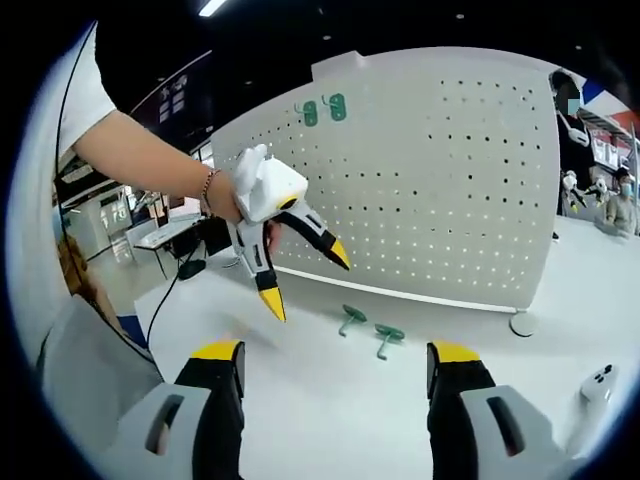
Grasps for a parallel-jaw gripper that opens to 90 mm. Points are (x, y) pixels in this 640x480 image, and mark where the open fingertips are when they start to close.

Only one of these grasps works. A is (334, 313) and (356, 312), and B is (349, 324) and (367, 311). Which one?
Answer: B

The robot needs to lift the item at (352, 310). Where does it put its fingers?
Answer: [[338, 324], [370, 308]]

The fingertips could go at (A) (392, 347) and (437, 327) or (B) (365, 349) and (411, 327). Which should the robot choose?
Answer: B

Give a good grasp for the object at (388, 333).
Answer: [[365, 346], [413, 328]]

